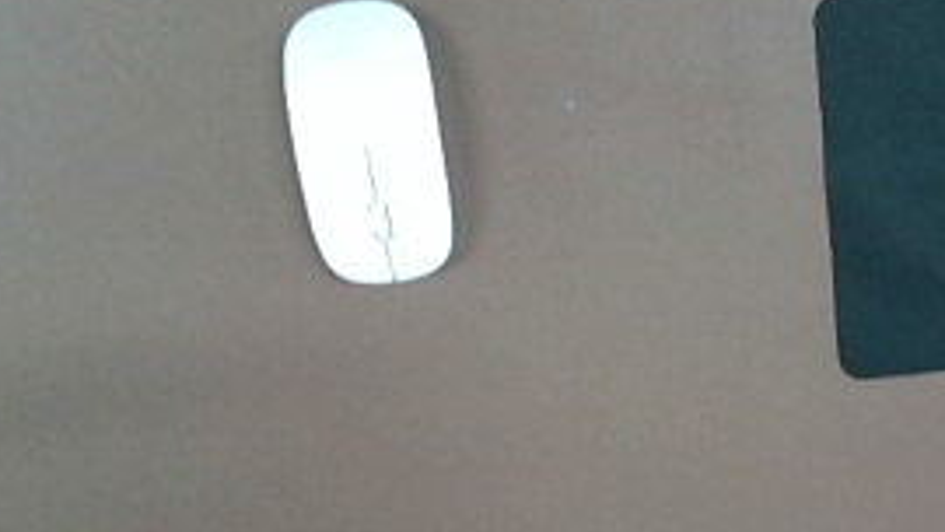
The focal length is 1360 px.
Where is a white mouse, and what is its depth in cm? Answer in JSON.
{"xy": [365, 145], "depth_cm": 54.4}
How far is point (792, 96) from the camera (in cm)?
55.8
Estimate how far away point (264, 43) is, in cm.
54.4
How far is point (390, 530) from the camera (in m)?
0.590
